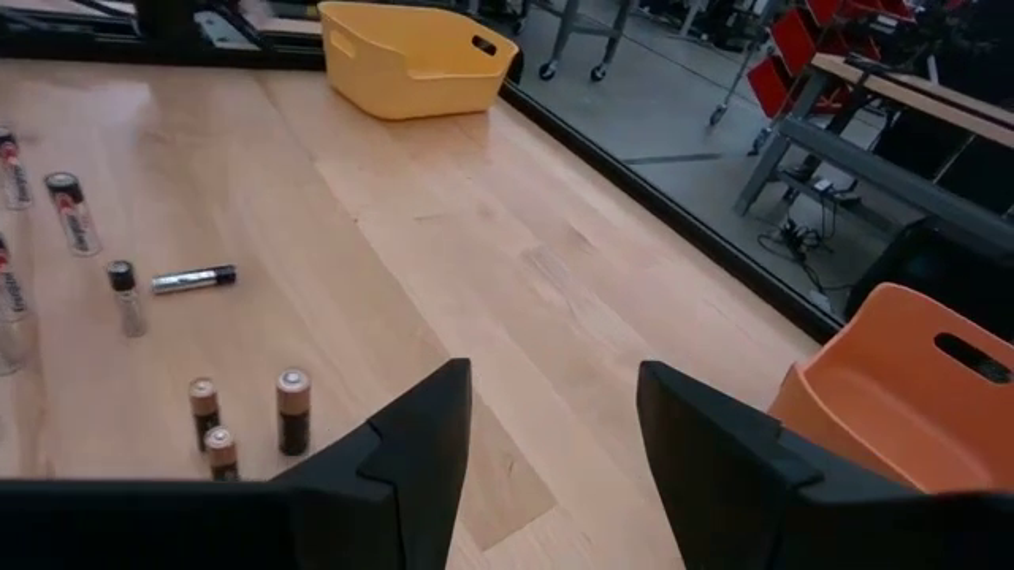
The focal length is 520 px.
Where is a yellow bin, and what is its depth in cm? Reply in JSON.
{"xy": [417, 46], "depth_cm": 64.8}
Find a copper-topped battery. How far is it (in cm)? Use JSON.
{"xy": [202, 387], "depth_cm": 20.9}
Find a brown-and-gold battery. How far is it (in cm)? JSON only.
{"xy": [293, 380], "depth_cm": 21.3}
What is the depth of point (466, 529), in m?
0.23
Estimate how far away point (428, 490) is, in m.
0.07
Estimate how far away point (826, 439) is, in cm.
24.6
